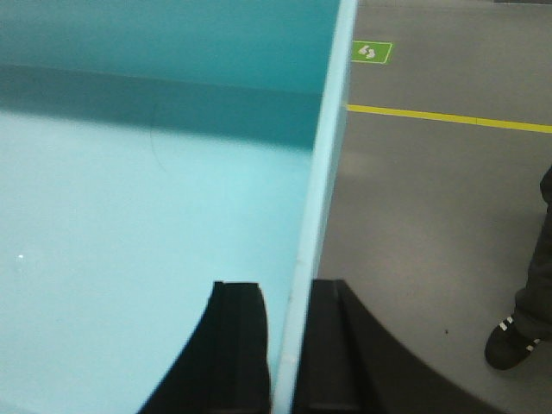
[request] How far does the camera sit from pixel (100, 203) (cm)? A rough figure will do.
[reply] 22
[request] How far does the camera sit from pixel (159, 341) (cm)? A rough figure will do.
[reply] 21
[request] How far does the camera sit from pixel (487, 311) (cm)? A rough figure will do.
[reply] 134
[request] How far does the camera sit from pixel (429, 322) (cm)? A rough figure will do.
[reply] 133
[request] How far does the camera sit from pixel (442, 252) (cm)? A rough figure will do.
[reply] 145
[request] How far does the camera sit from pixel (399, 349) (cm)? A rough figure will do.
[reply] 8
